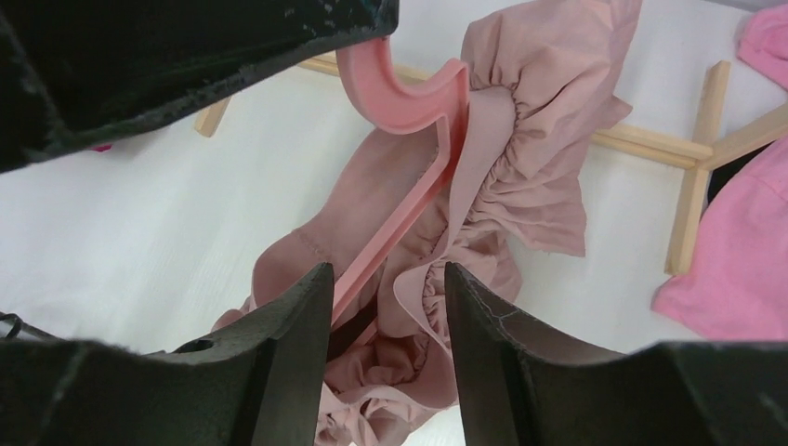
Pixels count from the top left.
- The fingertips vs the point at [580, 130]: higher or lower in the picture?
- Lower.
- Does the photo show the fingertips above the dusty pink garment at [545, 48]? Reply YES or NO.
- NO.
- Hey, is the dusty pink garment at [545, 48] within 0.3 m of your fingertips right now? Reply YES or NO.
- YES.
